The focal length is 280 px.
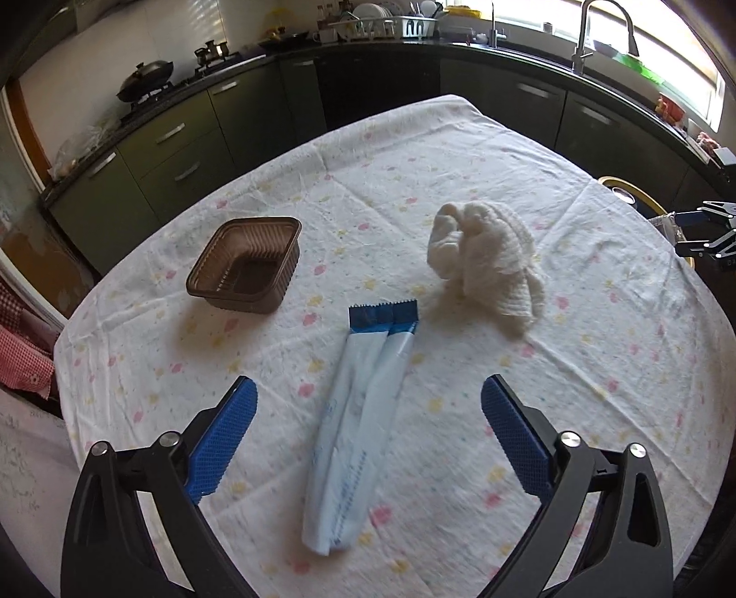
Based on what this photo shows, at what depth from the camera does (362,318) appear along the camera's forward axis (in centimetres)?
15.3

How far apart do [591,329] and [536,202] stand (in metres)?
0.130

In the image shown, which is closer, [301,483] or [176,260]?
[301,483]

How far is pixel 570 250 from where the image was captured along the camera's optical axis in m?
0.179

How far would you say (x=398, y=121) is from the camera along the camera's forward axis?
0.926 feet

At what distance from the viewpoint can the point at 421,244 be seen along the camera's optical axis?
0.628 feet

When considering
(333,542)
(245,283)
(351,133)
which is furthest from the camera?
(351,133)

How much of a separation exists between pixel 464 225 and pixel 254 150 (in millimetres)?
1417

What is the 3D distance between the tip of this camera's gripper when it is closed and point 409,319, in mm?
37

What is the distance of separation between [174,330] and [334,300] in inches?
4.71

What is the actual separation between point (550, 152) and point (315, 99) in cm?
117.2

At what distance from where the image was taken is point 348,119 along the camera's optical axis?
104.5cm

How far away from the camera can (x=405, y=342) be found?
134 millimetres

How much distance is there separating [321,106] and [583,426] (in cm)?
140.2

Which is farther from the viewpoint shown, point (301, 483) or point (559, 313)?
point (559, 313)

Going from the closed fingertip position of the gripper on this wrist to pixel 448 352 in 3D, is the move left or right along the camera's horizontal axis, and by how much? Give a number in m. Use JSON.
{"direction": "right", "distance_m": 0.045}

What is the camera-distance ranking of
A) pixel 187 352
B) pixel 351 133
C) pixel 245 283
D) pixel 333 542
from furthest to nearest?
pixel 351 133 > pixel 245 283 > pixel 187 352 > pixel 333 542

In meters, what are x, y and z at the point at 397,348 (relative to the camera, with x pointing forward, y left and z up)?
(0.132, -0.015, -0.022)

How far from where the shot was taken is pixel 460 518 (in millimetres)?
98

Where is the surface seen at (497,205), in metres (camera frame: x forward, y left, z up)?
(0.153, -0.081, 0.060)

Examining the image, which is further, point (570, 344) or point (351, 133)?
point (351, 133)

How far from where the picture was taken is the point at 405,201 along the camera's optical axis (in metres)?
0.221

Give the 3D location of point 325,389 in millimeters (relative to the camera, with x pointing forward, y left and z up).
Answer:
(142, 20, -45)

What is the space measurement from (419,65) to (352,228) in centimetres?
87.0

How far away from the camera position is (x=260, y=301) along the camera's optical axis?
15.9cm

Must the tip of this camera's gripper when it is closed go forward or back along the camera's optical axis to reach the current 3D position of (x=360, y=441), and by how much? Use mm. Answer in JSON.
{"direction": "back", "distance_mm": 26}

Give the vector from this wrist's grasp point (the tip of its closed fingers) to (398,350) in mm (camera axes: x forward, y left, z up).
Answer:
(1, -16, 12)
